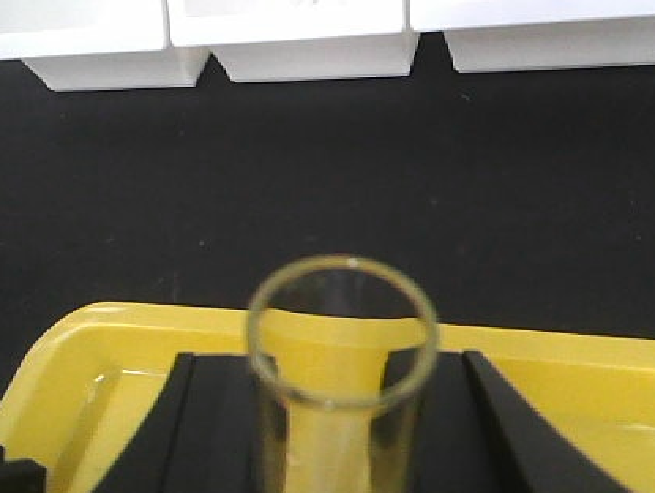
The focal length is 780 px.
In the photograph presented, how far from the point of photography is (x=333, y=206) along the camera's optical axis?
44.0cm

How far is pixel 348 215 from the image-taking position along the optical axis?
0.43 m

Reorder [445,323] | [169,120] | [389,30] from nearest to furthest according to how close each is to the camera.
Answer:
[445,323] < [389,30] < [169,120]

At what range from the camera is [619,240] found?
372mm

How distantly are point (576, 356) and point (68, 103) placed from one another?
425mm

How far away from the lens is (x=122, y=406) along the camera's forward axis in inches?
15.64

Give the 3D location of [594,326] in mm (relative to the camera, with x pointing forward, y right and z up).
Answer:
(350, 118, -35)

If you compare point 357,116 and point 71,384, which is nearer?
point 71,384

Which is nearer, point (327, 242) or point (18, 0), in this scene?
point (327, 242)

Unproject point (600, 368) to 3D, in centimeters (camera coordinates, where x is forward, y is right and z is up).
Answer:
(30.6, 10.5, -4.7)

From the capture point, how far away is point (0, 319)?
46.4 cm

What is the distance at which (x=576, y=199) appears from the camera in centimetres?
39.4

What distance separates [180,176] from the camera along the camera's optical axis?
494 mm

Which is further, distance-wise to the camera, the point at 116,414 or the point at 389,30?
the point at 389,30

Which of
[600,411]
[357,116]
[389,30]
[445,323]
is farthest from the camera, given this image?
[357,116]

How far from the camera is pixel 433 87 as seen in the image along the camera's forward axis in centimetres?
47.4

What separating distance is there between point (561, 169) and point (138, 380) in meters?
0.24

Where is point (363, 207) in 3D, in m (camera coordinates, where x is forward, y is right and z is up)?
(0.432, 0.020, 0.022)

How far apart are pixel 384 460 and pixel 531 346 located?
24.4cm

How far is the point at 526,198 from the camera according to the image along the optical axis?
1.324 ft

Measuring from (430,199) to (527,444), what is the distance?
13.27 inches

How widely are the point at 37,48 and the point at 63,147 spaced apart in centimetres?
7.0

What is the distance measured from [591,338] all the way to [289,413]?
0.25 m
